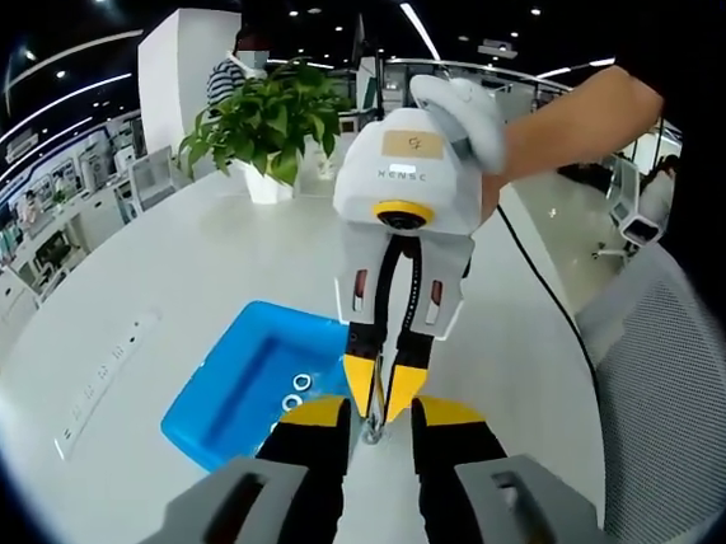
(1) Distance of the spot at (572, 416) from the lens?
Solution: The camera sees the spot at (572, 416) at a depth of 0.18 meters.
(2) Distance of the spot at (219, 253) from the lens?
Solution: The camera sees the spot at (219, 253) at a depth of 0.44 meters.
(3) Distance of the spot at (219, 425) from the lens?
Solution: The camera sees the spot at (219, 425) at a depth of 0.20 meters.
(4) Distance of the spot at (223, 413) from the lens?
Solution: The camera sees the spot at (223, 413) at a depth of 0.21 meters.
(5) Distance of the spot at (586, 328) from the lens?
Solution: The camera sees the spot at (586, 328) at a depth of 0.26 meters.
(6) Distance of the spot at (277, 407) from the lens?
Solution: The camera sees the spot at (277, 407) at a depth of 0.22 meters.
